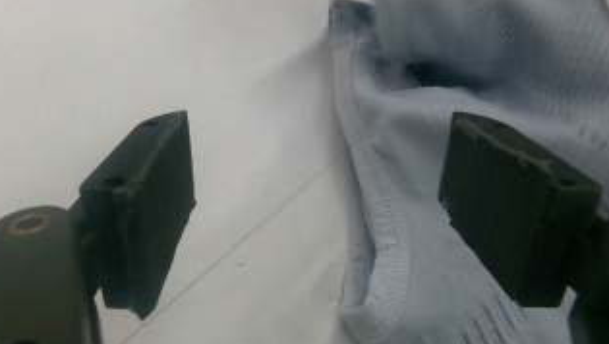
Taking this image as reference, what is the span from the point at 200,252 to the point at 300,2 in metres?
0.195

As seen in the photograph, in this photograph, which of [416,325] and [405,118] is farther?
[405,118]

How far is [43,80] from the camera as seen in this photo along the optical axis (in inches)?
8.57

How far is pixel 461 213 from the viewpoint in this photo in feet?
0.355

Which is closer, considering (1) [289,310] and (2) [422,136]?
(1) [289,310]

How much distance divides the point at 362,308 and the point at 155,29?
0.659ft

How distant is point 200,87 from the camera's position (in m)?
0.234

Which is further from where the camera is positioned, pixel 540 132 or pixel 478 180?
pixel 540 132

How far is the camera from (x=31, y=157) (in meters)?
0.191

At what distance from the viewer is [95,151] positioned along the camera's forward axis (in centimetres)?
19.9

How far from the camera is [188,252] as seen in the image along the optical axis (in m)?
0.179

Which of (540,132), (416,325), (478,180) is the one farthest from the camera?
(540,132)

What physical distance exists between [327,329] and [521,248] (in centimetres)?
10.4

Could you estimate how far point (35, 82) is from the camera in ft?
0.709

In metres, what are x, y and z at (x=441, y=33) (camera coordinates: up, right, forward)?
(0.073, 0.072, 0.226)

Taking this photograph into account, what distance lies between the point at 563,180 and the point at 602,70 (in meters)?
0.161

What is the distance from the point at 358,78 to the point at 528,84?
0.286 feet

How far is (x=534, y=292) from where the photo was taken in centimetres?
8.7

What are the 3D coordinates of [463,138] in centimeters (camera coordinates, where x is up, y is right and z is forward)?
(0.8, 4.0, 10.7)

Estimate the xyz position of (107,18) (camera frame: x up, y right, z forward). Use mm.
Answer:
(93, -120, 252)

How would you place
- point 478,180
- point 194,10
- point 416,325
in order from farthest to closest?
point 194,10 > point 416,325 > point 478,180

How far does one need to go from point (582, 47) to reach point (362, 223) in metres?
0.134

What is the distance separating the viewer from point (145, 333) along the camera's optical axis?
158mm
